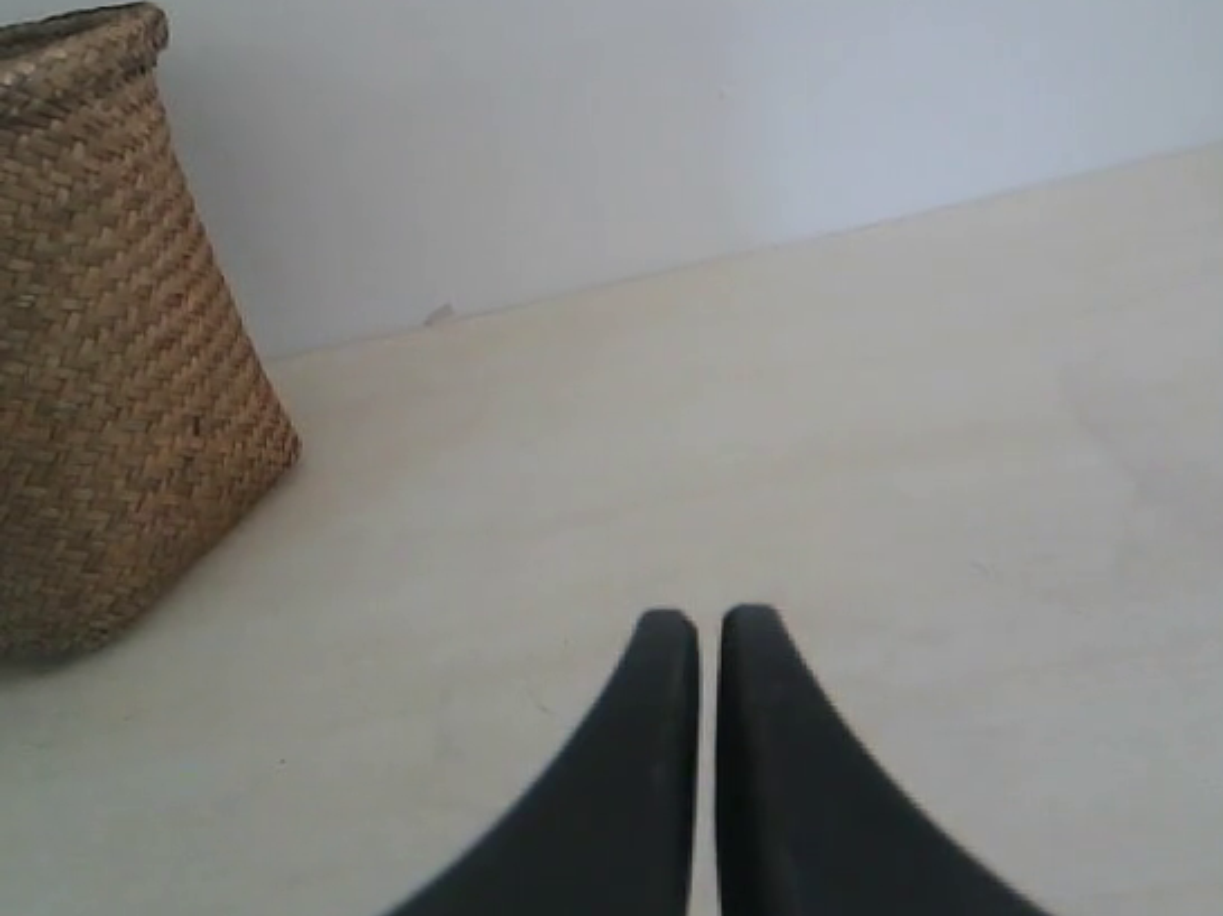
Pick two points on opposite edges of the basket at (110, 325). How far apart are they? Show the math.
Real size ≈ 27.9 cm
Opposite edges: (150, 3), (150, 608)
Apparent size = 608 - 3 = 605 px
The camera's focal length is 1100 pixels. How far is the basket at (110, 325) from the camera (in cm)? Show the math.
Depth = focal length × real size / apparent size = 1100 × 27.9 / 605 = 50.7 cm
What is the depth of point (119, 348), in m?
0.477
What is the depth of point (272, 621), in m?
0.484
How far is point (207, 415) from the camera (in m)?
0.523
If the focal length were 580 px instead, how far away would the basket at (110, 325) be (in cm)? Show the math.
Depth = focal length × real size / apparent size = 580 × 27.9 / 605 = 26.7 cm
